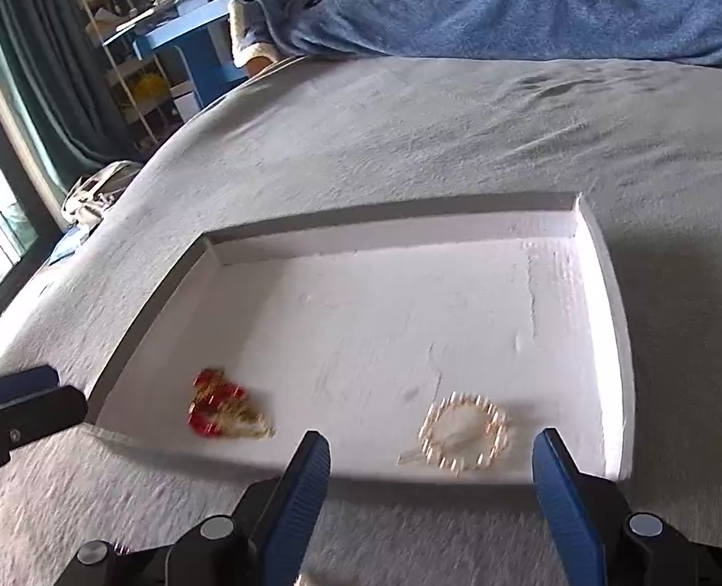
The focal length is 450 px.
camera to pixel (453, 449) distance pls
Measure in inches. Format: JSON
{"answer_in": 7.3}

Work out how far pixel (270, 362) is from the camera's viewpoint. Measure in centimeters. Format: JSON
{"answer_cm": 26.7}

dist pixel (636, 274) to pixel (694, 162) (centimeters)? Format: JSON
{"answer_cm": 19.4}

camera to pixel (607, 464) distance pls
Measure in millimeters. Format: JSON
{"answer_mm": 150}

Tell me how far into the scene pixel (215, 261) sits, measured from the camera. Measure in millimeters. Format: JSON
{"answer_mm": 363}

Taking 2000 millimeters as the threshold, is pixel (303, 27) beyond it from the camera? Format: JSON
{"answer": false}

